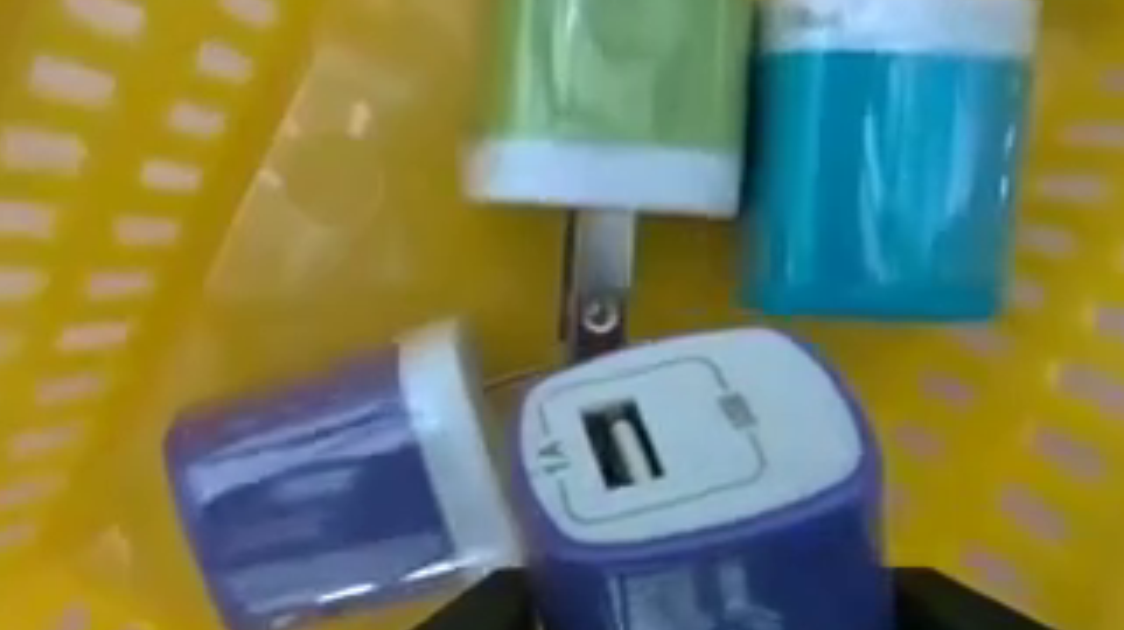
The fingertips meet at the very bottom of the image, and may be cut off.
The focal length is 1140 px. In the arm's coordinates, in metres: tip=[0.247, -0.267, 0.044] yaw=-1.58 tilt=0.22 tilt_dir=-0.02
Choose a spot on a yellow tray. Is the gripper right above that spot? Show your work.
Yellow tray: at (148, 215)
Going straight down, the gripper lands at: (709, 610)
Gap right in the picture ≈ -0.061 m
Gap up in the picture ≈ 0.038 m
Picture right, in the arm's axes = (cos(yaw), sin(yaw)) = (cos(-1.58), sin(-1.58)) = (-0.009, -1.000)
Picture up, in the arm's axes = (-sin(yaw), cos(yaw)) = (1.000, -0.009)
Move = gap right × picture right + gap up × picture up = -0.061 × (-0.009, -1.000) + 0.038 × (1.000, -0.009) = (0.039, 0.061) m
Target = tip + move = (0.247, -0.267) + (0.039, 0.061) = (0.286, -0.206) m
Distance to move = √(0.039² + 0.061²) = 0.072 m
Lined up (within 0.02 m)? 0.072 ≥ 0.02, so no
